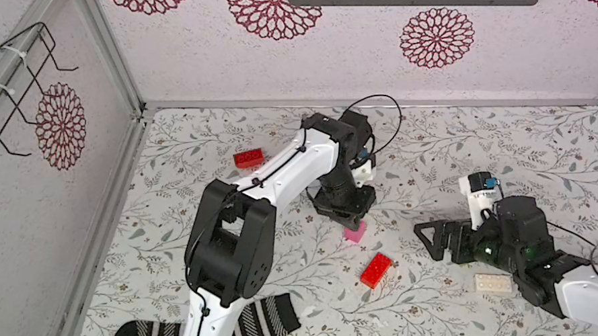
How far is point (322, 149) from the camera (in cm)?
71.0
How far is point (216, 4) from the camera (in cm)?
106.6
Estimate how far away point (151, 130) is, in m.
1.195
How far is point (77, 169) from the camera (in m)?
1.023
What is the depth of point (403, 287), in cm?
93.5
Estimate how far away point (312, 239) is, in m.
1.002
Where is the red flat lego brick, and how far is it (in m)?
(380, 265), 0.946 m
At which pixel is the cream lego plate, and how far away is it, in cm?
(481, 282), 92.4 cm
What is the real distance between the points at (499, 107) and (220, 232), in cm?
84.3
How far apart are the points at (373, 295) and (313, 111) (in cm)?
49.3
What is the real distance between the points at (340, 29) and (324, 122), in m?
0.432
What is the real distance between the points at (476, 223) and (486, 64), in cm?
54.1
